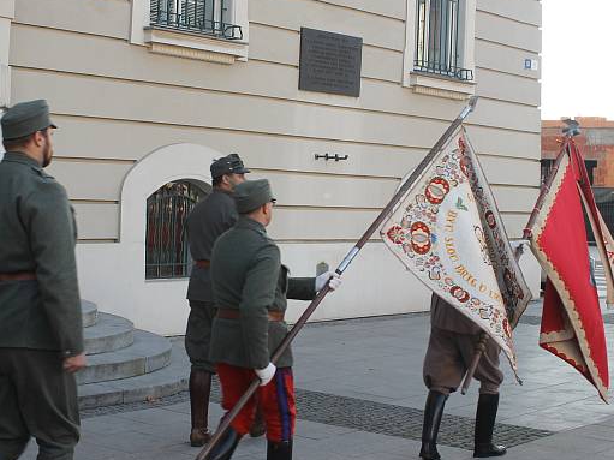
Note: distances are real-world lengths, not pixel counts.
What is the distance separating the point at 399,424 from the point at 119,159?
16.2ft

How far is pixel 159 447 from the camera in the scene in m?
7.27

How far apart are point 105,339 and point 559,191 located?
409 cm

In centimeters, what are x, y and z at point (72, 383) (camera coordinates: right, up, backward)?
(-102, -67, -478)

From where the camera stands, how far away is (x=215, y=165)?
290 inches

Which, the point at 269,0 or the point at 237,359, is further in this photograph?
the point at 269,0

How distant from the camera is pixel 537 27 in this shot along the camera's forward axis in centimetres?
1852

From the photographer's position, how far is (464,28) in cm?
1686

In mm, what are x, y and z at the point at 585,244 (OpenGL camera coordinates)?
(1897, -100, -7711)

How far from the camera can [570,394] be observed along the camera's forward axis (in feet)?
32.2

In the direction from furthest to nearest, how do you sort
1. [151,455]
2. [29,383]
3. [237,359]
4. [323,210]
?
[323,210]
[151,455]
[237,359]
[29,383]

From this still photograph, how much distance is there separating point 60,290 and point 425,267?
2865 mm

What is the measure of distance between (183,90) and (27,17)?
7.07ft

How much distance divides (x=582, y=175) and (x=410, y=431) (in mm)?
2181

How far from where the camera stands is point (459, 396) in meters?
9.54

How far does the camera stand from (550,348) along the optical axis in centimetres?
746

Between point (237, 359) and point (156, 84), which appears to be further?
point (156, 84)

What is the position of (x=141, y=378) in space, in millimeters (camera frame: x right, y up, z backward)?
(-1379, -1240, -9204)

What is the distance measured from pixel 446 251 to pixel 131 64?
6010 mm

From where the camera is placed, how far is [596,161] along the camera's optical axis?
149ft

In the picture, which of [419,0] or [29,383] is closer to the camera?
[29,383]

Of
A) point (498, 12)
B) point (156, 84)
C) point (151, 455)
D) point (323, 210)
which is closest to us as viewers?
point (151, 455)

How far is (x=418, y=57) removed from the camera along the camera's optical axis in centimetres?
1631
